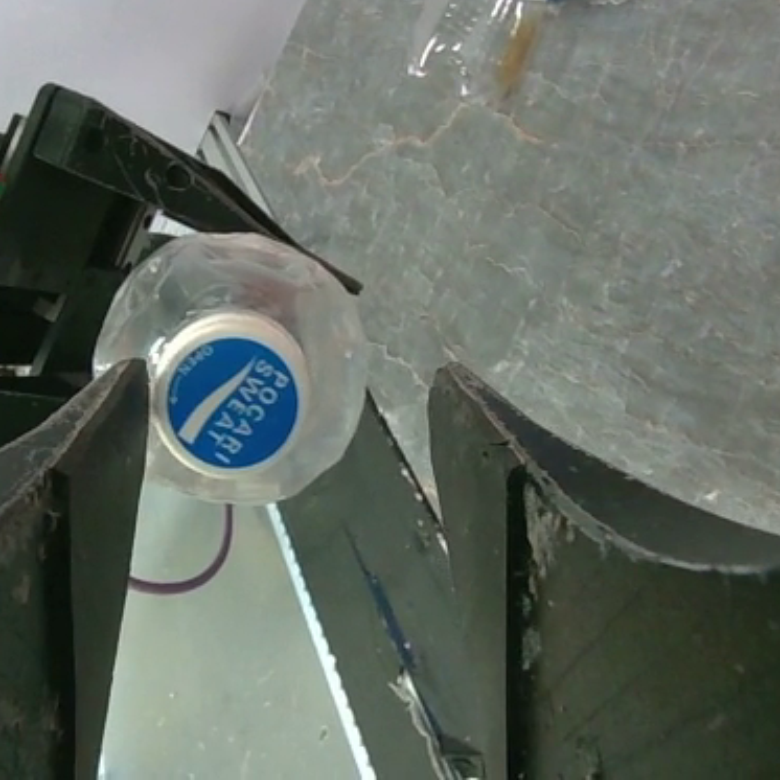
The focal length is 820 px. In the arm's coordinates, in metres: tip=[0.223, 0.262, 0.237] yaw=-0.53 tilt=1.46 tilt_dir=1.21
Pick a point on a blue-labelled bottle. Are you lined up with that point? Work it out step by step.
Blue-labelled bottle: at (477, 26)
Spot straight below the gripper: (287, 377)
Gap right in the picture: about -0.121 m (as if seen from straight overhead; perspective puts the point's pixel right of the landing spot)
Gap up in the picture: about 0.298 m
Picture right, in the arm's axes = (cos(yaw), sin(yaw)) = (cos(-0.53), sin(-0.53)) = (0.863, -0.506)
Picture up, in the arm's axes = (-sin(yaw), cos(yaw)) = (0.506, 0.863)
Move = gap right * picture right + gap up * picture up = -0.121 * (0.863, -0.506) + 0.298 * (0.506, 0.863) = (0.046, 0.318) m
New position = tip + move = (0.223, 0.262) + (0.046, 0.318) = (0.269, 0.580) m
Length of the move = sqrt(0.046^2 + 0.318^2) = 0.321 m
Lined up (within 0.02 m)? 0.321 >= 0.02, so no
